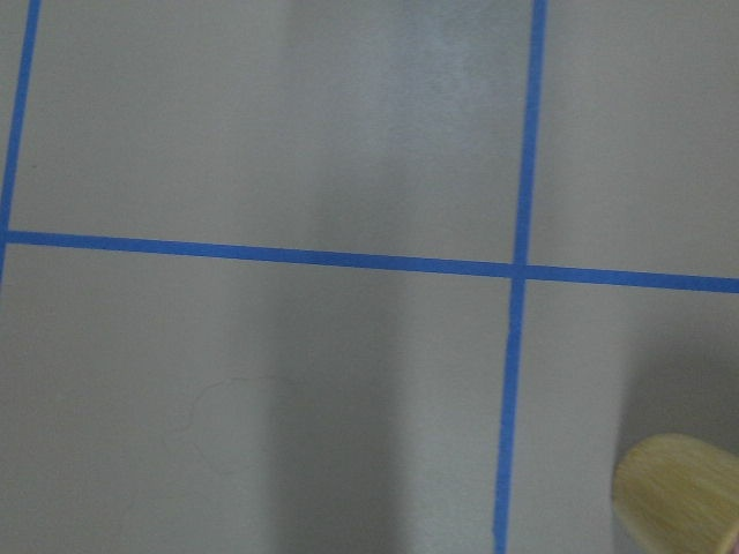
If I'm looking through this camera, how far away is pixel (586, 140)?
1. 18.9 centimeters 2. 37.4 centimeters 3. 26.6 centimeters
2.
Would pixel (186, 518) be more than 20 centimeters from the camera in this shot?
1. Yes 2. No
1.
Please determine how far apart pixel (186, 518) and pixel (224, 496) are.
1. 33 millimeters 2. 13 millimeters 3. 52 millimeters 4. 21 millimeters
1.
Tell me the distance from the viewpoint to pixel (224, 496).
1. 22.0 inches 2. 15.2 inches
2.
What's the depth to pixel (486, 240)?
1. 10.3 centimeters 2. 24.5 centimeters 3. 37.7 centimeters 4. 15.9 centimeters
3.
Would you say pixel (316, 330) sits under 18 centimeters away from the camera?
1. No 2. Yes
1.
